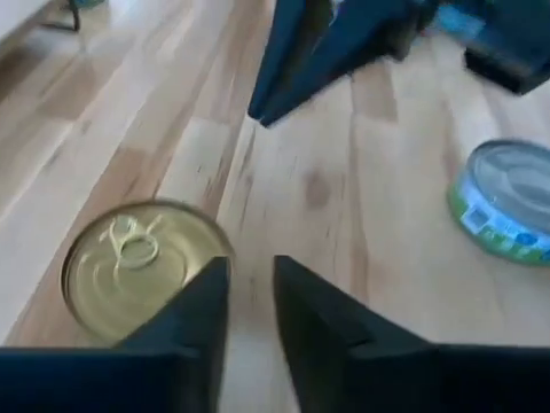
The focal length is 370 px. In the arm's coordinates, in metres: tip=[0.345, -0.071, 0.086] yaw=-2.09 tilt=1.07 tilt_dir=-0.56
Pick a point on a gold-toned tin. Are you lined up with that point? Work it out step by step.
Gold-toned tin: pixel (148, 244)
Where the gripper would land, going straight down: (231, 378)
Error right in the image ≈ -0.049 m
Error up in the image ≈ 0.076 m
Image right, in the arm's axes = (cos(yaw), sin(yaw)) = (cos(-2.09), sin(-2.09)) = (-0.496, -0.868)
Image up, in the arm's axes = (-sin(yaw), cos(yaw)) = (0.868, -0.496)
Move = error right × image right + error up × image up = -0.049 × (-0.496, -0.868) + 0.076 × (0.868, -0.496) = (0.090, 0.005) m
Goal = tip + move = (0.345, -0.071) + (0.090, 0.005) = (0.435, -0.066) m
Length of the move = √(0.090² + 0.005²) = 0.090 m
Lined up (within 0.02 m)? 0.090 ≥ 0.02, so no
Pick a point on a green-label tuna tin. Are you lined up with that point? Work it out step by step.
Green-label tuna tin: pixel (518, 191)
Where the gripper would land, going straight down: (231, 378)
Error right in the image ≈ 0.179 m
Error up in the image ≈ 0.101 m
Image right, in the arm's axes = (cos(yaw), sin(yaw)) = (cos(-2.09), sin(-2.09)) = (-0.496, -0.868)
Image up, in the arm's axes = (-sin(yaw), cos(yaw)) = (0.868, -0.496)
Move = error right × image right + error up × image up = 0.179 × (-0.496, -0.868) + 0.101 × (0.868, -0.496) = (-0.001, -0.205) m
Goal = tip + move = (0.345, -0.071) + (-0.001, -0.205) = (0.344, -0.276) m
Length of the move = √((-0.001)² + (-0.205)²) = 0.205 m
Lined up (within 0.02 m)? 0.205 ≥ 0.02, so no
